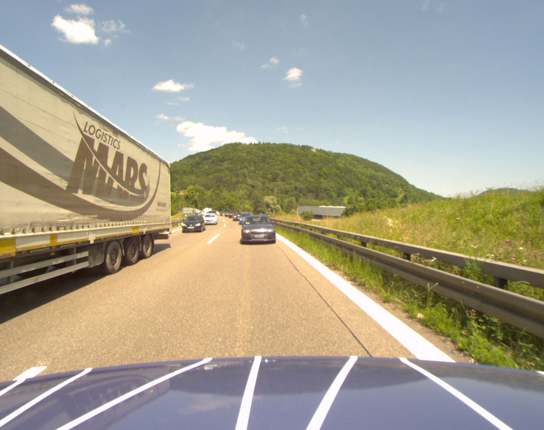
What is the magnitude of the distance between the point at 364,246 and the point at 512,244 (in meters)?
5.08

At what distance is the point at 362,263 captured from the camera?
6.48m

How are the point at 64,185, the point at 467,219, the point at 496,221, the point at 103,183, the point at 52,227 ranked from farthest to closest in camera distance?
the point at 467,219, the point at 496,221, the point at 103,183, the point at 64,185, the point at 52,227

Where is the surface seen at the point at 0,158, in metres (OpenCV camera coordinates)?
(-3.93, -0.81, 3.88)

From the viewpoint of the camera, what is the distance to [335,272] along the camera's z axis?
7372 millimetres

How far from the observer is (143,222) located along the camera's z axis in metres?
9.38

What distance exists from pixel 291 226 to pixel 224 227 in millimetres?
13874

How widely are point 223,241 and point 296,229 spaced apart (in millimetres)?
4312

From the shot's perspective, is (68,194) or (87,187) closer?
(68,194)

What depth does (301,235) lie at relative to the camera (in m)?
12.1

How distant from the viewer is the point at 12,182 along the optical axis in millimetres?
4066

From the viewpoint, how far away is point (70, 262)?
236 inches

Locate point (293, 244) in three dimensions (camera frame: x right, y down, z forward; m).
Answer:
(0.97, 1.45, 13.83)

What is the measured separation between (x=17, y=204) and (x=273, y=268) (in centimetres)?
593

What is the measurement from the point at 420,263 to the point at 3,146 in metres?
6.60

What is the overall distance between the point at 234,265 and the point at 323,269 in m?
2.82

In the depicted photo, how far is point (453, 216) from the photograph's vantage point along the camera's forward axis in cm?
1173

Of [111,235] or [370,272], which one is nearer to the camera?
[370,272]

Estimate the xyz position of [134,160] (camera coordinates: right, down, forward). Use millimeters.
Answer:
(-4389, -1719, 8719)

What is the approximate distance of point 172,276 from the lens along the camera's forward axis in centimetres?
750

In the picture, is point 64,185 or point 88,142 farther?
point 88,142

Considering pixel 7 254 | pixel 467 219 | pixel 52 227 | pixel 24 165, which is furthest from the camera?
pixel 467 219

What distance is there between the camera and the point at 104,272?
6.95 metres
